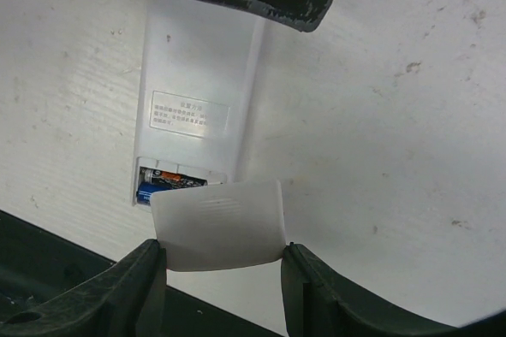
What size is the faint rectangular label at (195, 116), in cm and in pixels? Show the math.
True size ≈ 3.8 cm
Edges: (151, 108), (226, 123)
Size in the image = √((226 − 151)² + (123 − 108)²) = 76 px
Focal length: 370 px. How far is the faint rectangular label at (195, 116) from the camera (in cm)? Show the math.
Depth = focal length × true size / size in the image = 370 × 3.8 / 76 = 18.5 cm
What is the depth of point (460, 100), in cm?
18.3
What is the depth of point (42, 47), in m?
0.194
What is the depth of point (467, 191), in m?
0.200
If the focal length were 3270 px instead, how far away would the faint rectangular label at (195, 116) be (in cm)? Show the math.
Depth = focal length × true size / size in the image = 3270 × 3.8 / 76 = 163.5 cm
